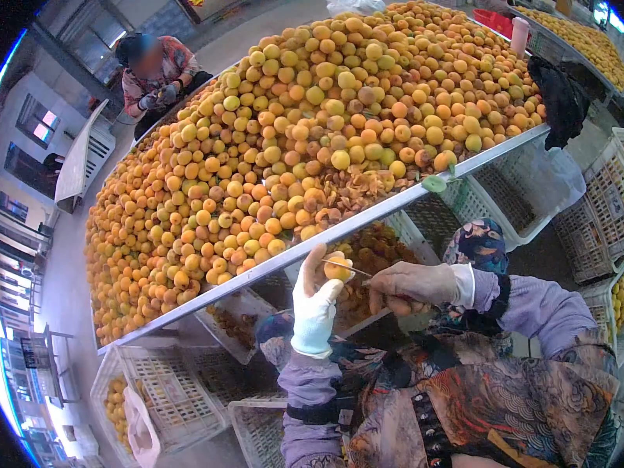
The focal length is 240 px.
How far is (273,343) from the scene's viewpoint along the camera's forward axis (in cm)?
40.4

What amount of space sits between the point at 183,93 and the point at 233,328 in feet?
3.832

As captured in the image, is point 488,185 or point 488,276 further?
point 488,185

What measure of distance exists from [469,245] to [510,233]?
1.001 feet

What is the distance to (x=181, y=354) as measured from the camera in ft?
2.277

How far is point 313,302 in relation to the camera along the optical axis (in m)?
0.335

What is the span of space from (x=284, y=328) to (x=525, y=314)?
404 millimetres

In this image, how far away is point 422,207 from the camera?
0.873 meters

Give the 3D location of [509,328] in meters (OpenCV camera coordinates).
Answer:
(0.289, 0.139, 0.241)

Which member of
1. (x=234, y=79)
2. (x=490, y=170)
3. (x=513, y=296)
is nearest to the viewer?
(x=513, y=296)

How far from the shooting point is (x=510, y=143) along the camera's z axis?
0.386 m

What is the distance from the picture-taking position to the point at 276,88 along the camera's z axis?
1.846 ft

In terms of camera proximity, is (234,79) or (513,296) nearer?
(513,296)

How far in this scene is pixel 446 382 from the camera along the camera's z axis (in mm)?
249

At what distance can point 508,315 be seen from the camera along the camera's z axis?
0.781 ft

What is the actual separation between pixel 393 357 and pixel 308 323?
0.194 meters

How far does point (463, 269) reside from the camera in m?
0.279

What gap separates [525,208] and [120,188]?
1.551m

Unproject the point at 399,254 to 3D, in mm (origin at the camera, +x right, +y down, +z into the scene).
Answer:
(270, 64, 708)

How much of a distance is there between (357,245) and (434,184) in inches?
16.08

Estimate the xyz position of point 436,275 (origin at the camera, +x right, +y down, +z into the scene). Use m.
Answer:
(0.165, 0.055, 0.284)

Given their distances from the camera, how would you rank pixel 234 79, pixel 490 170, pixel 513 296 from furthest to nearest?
1. pixel 490 170
2. pixel 234 79
3. pixel 513 296
